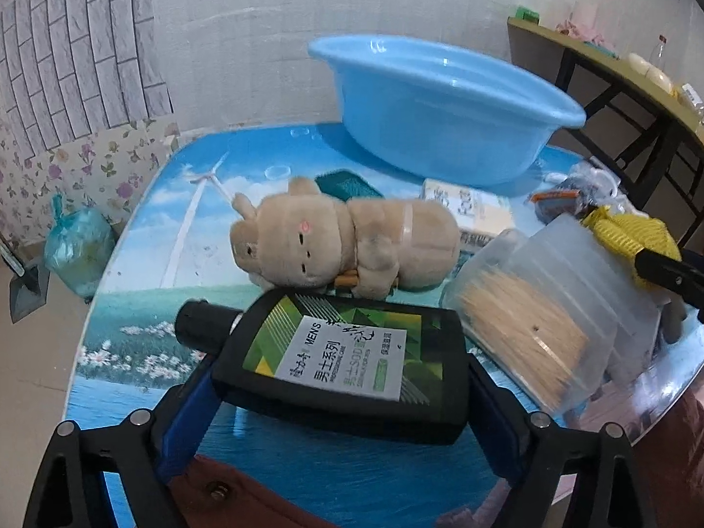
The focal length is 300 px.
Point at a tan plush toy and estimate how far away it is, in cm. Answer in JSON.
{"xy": [302, 237], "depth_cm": 12.7}
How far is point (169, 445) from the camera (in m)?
0.061
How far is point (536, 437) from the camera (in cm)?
5.8
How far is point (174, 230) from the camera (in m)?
0.189
